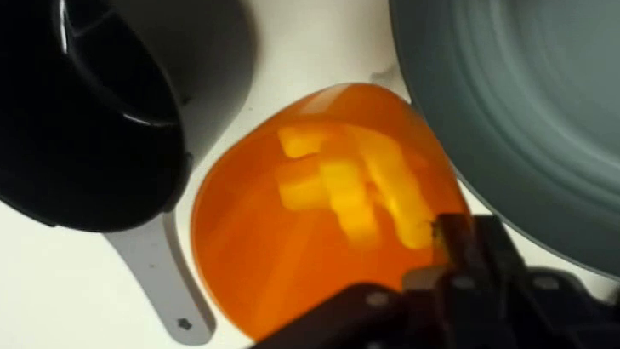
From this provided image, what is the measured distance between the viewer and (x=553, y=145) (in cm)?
26.1

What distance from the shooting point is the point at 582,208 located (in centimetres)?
26.5

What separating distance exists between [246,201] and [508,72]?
0.416ft

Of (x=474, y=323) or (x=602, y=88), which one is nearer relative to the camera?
(x=474, y=323)

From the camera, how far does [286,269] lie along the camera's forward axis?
19.3cm

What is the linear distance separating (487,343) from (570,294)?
3.3 cm

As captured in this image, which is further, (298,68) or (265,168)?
(298,68)

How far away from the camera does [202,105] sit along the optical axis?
23.6 cm

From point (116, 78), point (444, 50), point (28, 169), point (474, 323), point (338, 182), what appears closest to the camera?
point (474, 323)

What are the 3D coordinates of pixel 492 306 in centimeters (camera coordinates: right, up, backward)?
(3.4, -2.5, -11.6)

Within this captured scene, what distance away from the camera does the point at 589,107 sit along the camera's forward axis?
25.0 cm

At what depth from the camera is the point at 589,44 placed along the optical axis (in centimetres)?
23.6

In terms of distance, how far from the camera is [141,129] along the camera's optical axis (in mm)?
316

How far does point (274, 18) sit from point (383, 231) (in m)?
0.123

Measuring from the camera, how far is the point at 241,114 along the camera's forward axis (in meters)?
0.306

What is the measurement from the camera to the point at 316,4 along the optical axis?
0.261m

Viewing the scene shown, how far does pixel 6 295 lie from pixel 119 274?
0.110 metres

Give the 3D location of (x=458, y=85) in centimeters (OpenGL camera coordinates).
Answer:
(6.0, 3.6, -24.8)

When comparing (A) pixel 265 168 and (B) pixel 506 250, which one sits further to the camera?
(A) pixel 265 168

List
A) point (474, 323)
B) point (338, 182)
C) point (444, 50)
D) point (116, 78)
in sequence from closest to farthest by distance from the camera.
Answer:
point (474, 323) < point (338, 182) < point (444, 50) < point (116, 78)

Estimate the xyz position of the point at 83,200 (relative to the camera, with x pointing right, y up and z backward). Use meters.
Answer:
(-0.097, -0.011, -0.277)

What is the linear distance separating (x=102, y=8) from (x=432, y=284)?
22.3 centimetres
